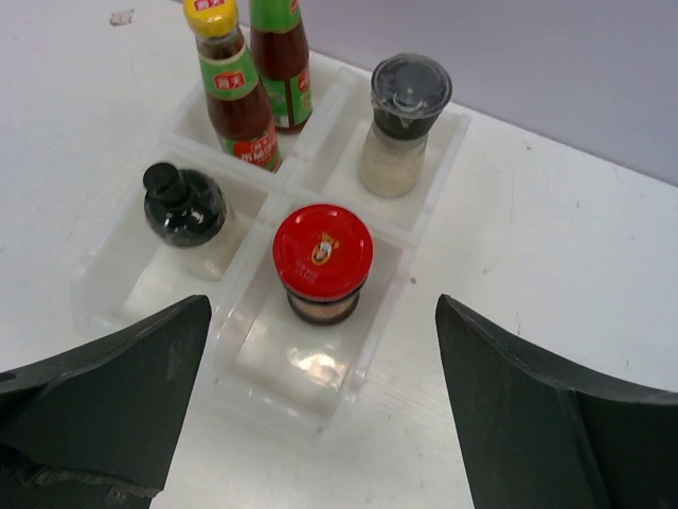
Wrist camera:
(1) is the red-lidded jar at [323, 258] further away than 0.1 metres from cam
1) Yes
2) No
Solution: 1
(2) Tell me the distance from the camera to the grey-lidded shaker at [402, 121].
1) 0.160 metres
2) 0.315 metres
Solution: 2
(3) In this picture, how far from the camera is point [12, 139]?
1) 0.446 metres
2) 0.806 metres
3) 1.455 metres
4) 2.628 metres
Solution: 1
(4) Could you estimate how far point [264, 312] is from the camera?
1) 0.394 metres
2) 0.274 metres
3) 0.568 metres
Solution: 1
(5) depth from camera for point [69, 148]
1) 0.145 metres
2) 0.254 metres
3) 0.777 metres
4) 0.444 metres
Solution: 4
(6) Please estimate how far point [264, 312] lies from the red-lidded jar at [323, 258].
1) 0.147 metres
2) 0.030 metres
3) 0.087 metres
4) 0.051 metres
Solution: 1
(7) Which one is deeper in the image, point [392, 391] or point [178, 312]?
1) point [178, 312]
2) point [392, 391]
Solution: 2
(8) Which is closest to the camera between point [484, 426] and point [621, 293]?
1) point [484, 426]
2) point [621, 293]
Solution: 1
